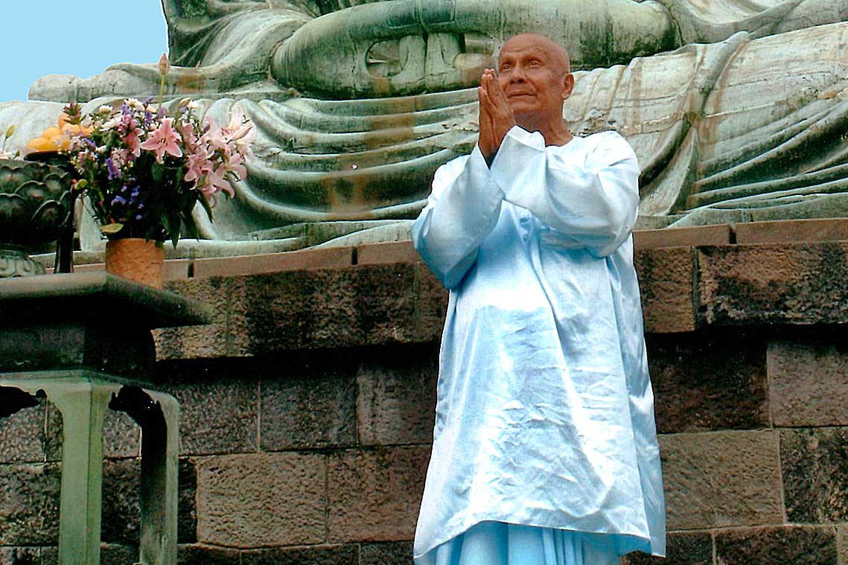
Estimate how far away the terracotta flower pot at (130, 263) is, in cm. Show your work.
Edges: (104, 262), (164, 262)
True size ≈ 14.8 cm
Size in the image = 164 - 104 = 60 px
Focal length ≈ 2560 px
Depth = focal length * true size / size in the image = 2560 * 14.8 / 60 = 631.5 cm
